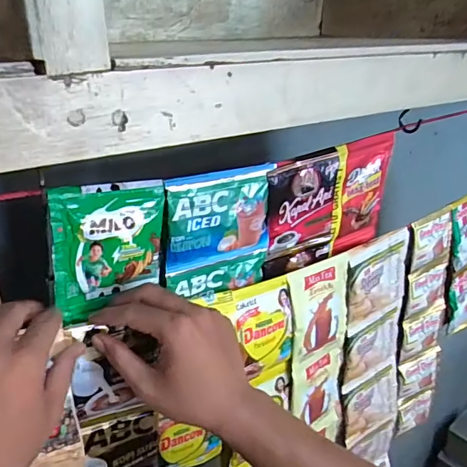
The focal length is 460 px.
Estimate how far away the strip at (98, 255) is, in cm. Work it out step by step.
Opposite edges: (76, 187), (76, 325)
Physical size ≈ 11.5 cm
Size in the image = 325 - 187 = 138 px
Depth = focal length · physical size / size in the image = 460 · 11.5 / 138 = 38.3 cm
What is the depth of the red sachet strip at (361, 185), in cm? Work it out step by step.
Opposite edges: (393, 131), (330, 254)
Physical size ≈ 15.9 cm
Size in the image = √((393 - 330)² + (254 - 131)²) = 138 px
Depth = focal length · physical size / size in the image = 460 · 15.9 / 138 = 53.0 cm
